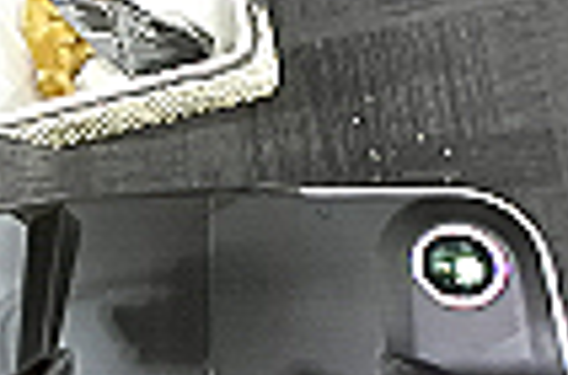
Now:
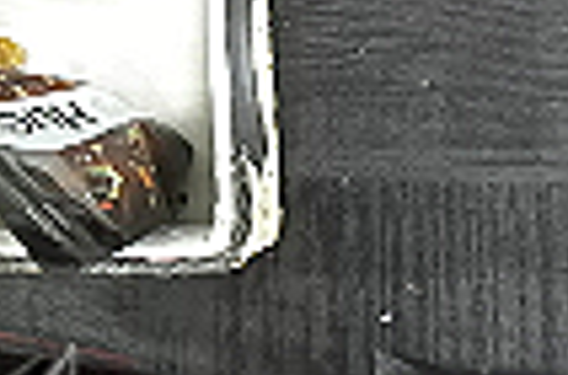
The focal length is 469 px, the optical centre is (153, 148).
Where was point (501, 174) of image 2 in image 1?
[413, 15]
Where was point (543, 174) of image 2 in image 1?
[438, 10]
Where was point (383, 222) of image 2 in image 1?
[345, 63]
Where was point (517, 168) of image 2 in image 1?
[422, 10]
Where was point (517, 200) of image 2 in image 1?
[424, 30]
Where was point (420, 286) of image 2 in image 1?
[374, 97]
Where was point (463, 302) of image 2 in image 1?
[401, 100]
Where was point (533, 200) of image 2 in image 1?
[434, 27]
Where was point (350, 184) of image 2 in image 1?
[321, 44]
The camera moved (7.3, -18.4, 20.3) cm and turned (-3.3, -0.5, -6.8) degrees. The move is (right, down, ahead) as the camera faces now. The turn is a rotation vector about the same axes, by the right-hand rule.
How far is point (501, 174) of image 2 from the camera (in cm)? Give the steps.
In image 1: (413, 15)
Lens distortion: small
With the camera's turn undone = (413, 15) rotated by (3.3, 0.5, 6.8) degrees = (439, 18)
Disparity in y = 18 − 174 = -156 px
Pixels from centre = 18 − 148 = -130 px
Depth = (focal length × move down − pixels from centre × move ahead) ÷ disparity = (469 × (-18.4) − (-130) × 20.3) ÷ (-156) = (-8629.6 − (-2639)) ÷ (-156) = -5990.6 ÷ (-156) = 38.4 cm
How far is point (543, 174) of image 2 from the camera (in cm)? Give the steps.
In image 1: (438, 10)
Lens distortion: small
With the camera's turn undone = (438, 10) rotated by (3.3, 0.5, 6.8) degrees = (465, 15)
Disparity in y = 15 − 174 = -159 px
Pixels from centre = 15 − 148 = -133 px
Depth = (focal length × move down − pixels from centre × move ahead) ÷ disparity = (469 × (-18.4) − (-133) × 20.3) ÷ (-159) = (-8629.6 − (-2699.9)) ÷ (-159) = -5929.7 ÷ (-159) = 37.3 cm
